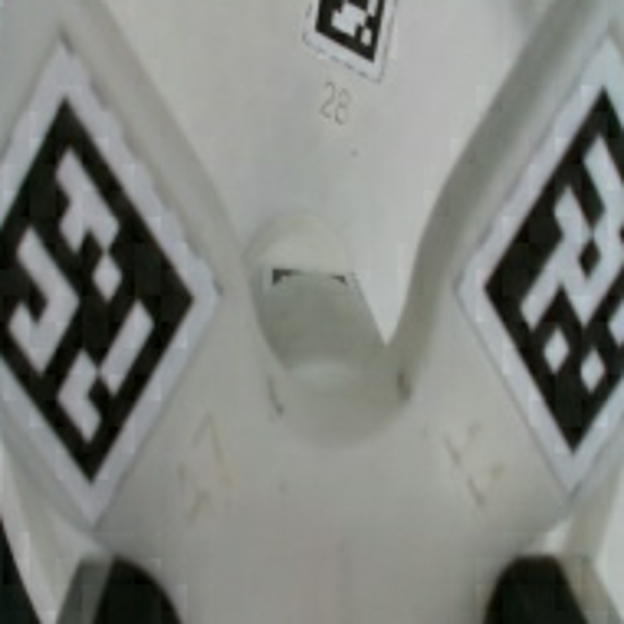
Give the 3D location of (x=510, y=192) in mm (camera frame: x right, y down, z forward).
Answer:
(23, -8, 61)

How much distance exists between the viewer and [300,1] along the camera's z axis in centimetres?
16.8

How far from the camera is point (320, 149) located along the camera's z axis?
0.574 feet

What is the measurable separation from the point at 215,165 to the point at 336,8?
0.049 metres

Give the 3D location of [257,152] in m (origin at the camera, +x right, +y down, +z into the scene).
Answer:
(-0.018, -0.030, 0.174)

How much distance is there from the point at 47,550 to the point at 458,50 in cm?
16.8

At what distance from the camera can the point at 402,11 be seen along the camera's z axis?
0.561ft

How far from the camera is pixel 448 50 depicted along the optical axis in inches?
6.83

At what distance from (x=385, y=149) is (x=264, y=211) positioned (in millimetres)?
43

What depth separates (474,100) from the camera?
0.578ft

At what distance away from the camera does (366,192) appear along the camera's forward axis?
17.8cm

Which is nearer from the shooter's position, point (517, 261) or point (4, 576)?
point (517, 261)

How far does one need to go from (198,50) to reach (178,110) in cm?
1.3

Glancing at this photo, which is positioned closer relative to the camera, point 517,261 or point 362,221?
point 517,261

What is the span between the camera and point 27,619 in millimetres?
190

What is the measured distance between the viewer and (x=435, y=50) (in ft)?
0.568

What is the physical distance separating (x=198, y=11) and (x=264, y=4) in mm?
21

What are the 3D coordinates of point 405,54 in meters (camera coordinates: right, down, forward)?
(0.031, -0.048, 0.173)

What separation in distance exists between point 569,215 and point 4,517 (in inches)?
6.89

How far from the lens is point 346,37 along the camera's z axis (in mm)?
171
